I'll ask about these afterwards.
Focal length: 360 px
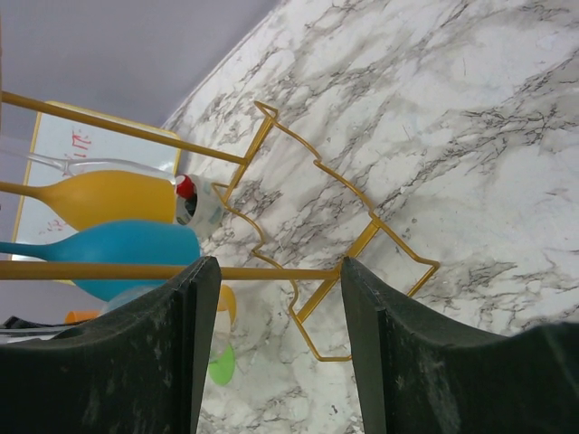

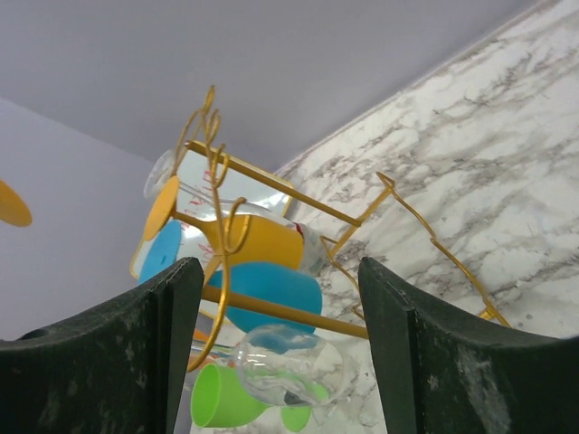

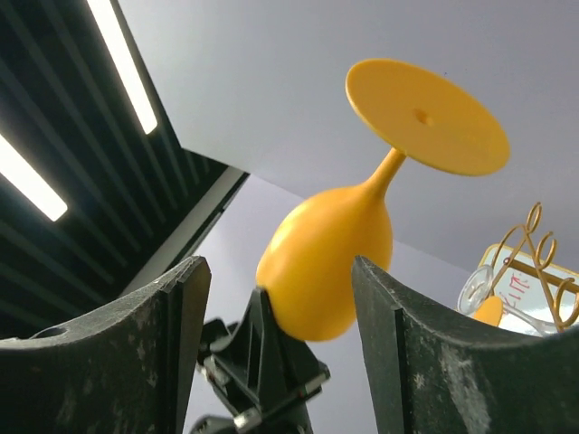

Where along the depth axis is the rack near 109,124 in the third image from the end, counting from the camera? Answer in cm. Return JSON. {"value_cm": 38}
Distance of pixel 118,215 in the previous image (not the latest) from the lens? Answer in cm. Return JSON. {"value_cm": 90}
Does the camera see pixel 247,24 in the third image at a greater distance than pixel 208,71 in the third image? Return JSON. {"value": false}
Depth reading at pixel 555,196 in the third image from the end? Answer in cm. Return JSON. {"value_cm": 29}
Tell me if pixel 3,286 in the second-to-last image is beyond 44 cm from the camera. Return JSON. {"value": true}
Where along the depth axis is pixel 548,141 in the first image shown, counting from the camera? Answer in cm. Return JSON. {"value_cm": 29}
